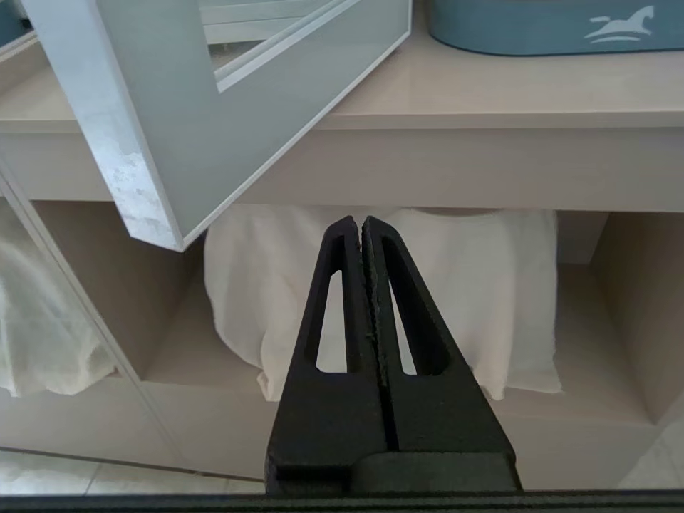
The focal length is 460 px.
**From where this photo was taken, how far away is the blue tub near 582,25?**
17.7 inches

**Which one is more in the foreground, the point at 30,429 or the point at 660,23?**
The point at 660,23

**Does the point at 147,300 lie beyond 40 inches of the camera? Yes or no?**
No

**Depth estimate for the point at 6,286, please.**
30.3 inches

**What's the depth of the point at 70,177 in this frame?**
19.3 inches

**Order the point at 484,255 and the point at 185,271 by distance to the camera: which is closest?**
The point at 484,255

